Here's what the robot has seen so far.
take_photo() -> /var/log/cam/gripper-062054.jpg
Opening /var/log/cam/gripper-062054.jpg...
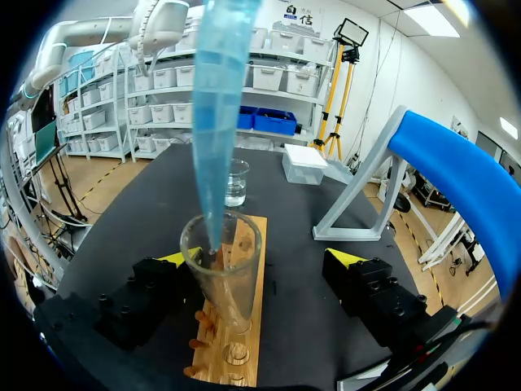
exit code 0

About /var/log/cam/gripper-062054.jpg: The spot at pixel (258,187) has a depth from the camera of 429 mm.
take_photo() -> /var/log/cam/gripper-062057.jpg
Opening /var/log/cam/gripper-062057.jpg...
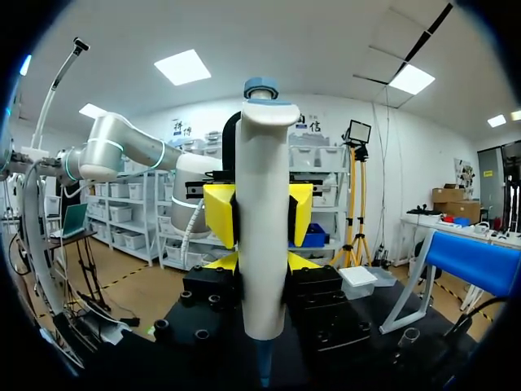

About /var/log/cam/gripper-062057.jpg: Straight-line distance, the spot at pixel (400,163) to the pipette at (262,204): 3070 mm.
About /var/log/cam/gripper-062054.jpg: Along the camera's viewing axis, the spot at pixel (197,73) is 70 mm out.
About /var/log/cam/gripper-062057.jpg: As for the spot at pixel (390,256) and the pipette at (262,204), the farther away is the spot at pixel (390,256).
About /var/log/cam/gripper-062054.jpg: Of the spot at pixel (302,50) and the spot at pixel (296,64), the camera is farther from the spot at pixel (296,64).
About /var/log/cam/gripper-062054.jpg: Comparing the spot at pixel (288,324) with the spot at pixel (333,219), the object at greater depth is the spot at pixel (333,219).
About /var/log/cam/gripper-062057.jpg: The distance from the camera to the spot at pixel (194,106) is 2500 mm.
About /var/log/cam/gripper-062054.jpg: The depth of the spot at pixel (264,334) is 161 mm.
